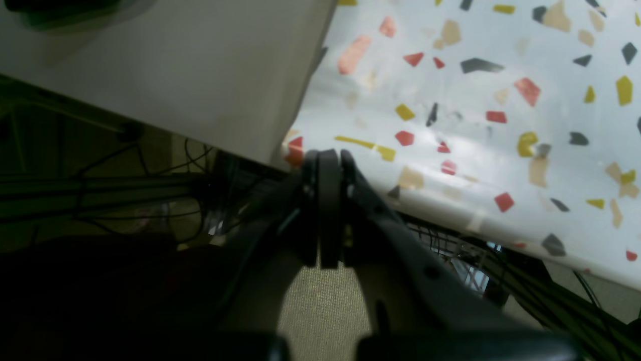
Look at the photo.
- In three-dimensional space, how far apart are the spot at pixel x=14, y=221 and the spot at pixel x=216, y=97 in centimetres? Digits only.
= 39.9
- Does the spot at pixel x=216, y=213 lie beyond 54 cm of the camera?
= yes
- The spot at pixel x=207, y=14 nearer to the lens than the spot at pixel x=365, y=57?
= no
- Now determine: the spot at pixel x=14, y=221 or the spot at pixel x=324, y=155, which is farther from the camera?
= spot at pixel x=14, y=221
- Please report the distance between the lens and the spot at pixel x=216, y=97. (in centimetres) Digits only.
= 15.4
